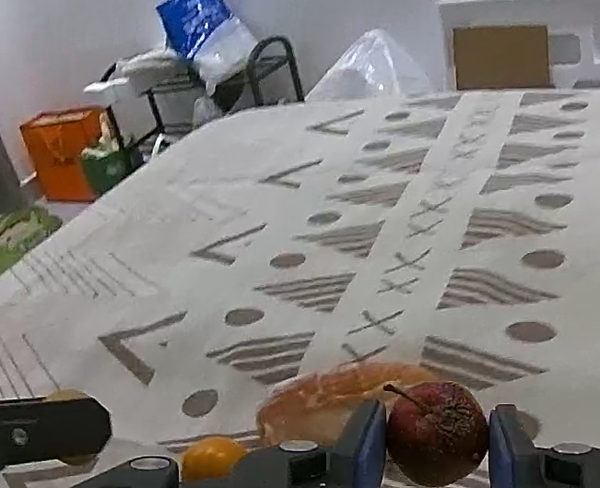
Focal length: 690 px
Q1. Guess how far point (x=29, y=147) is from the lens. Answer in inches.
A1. Around 100.5 inches.

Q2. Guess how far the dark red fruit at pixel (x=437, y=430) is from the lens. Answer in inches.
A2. Around 4.9 inches.

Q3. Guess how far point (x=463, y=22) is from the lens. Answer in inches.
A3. Around 63.5 inches.

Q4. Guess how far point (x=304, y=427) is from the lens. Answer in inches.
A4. Around 9.0 inches.

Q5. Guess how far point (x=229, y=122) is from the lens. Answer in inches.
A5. Around 23.0 inches.

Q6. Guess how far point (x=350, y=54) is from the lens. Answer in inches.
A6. Around 65.4 inches.

